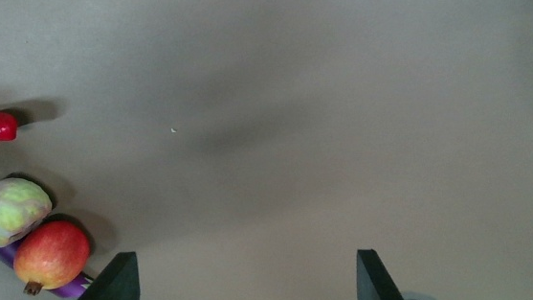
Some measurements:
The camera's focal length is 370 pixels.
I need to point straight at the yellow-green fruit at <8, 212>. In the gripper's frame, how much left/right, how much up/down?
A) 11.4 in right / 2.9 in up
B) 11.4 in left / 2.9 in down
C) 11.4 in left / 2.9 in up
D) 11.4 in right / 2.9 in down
B
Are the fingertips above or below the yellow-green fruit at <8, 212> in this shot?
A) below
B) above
A
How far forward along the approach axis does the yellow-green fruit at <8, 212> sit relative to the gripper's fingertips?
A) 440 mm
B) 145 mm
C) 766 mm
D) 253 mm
D
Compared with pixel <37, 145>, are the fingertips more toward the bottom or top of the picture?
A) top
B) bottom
B
